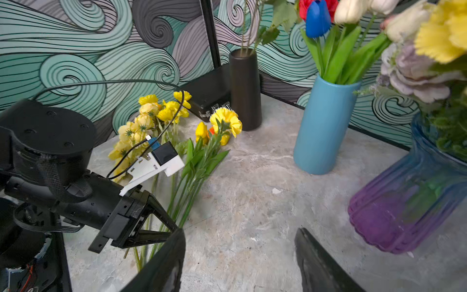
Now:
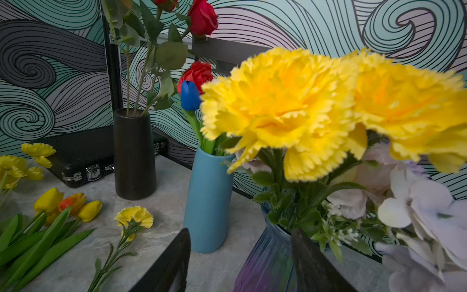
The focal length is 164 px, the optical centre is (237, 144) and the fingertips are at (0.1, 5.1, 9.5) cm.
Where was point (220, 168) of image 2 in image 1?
[343, 97]
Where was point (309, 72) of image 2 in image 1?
out of view
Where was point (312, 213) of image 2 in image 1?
out of view
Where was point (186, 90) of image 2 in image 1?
[316, 12]
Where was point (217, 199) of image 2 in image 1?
[335, 128]
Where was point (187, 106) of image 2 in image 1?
[314, 32]
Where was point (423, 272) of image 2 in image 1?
out of view
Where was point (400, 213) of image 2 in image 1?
out of view
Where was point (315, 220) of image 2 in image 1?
out of view
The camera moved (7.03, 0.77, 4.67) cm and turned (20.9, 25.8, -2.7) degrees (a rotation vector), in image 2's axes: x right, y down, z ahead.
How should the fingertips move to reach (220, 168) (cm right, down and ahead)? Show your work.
Match in image 1: (343, 97)
Lens distortion: small
Corrected for the turn = (343, 97) rotated by (-20.9, -25.8, 2.7) degrees = (256, 164)
Disparity in x = 256 − 220 = 36 px
Pixels from centre = 256 − 237 = 19 px
Depth = (focal length × move right − pixels from centre × move ahead) / disparity = (164 × 7.03 − 19 × 4.67) / 36 = (1152.92 − 88.73) / 36 = 1064.19 / 36 = 29.6 cm
Right of the camera ≈ -3.2 cm
Down from the camera ≈ 4.0 cm
From the fingertips = (right, down, depth) − fingertips = (-3.2, 4.0, 29.6) − (0.1, 5.1, 9.5) = (-3.3, -1.1, 20.1) cm
Between the fingers? no
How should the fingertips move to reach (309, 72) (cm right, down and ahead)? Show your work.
Match in image 1: out of view, so can't triangulate
Depth by eye ≈ 7.7 cm
Right of the camera ≈ 3.3 cm
Down from the camera ≈ -3.1 cm
From the fingertips = (right, down, depth) − fingertips = (3.3, -3.1, 7.7) − (0.1, 5.1, 9.5) = (3.2, -8.2, -1.8) cm
Between the fingers? no
